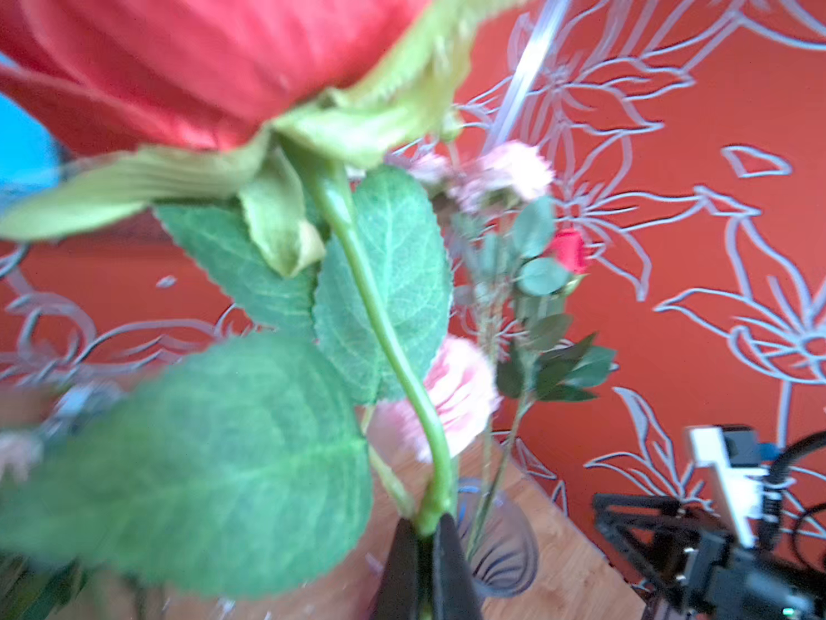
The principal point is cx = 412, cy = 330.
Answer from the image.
What is the camera-relative position of the red rose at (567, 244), in cm, with the axes x right, y up, z backward?
=> 13.4, 6.6, -34.6
Could you estimate the x, y, z coordinates of the pale pink bloom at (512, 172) relative to the camera? I'd like them in cm, and the axes are x right, y up, z backward.
=> 7.3, 11.4, -30.8
